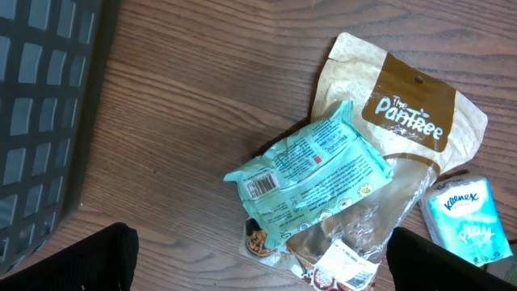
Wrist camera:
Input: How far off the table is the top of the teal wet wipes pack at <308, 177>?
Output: ~2.0 inches.
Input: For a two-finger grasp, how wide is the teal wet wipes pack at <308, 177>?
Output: ~2.9 inches.
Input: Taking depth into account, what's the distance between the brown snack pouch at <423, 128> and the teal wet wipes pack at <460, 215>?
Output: ~3.4 inches.
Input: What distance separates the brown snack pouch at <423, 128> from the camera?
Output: ~8.1 inches.
